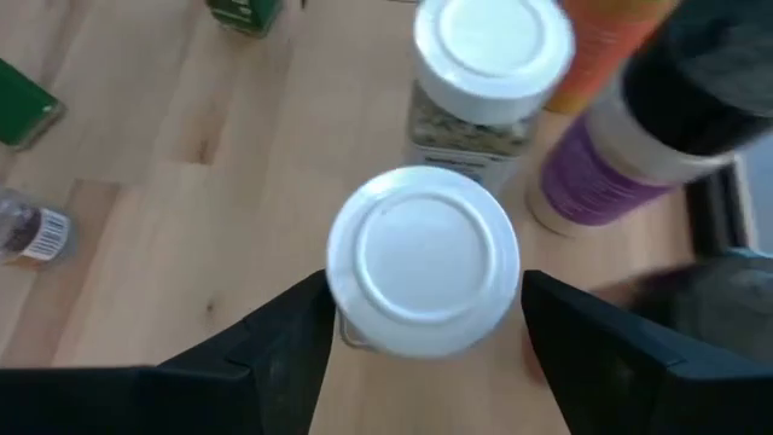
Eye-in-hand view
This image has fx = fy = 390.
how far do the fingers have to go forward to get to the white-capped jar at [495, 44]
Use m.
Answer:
0.023
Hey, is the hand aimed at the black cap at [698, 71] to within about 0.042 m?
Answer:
No
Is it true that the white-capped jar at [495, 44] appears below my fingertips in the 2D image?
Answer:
No
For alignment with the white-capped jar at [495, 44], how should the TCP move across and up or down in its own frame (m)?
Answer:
right: 0.018, up: 0.063
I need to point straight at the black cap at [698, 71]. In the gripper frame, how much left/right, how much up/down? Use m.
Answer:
right: 0.070, up: 0.056
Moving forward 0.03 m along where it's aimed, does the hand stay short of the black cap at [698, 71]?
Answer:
No
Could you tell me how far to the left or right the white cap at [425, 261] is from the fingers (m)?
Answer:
left: 0.003
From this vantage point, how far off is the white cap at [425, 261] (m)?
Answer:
0.086
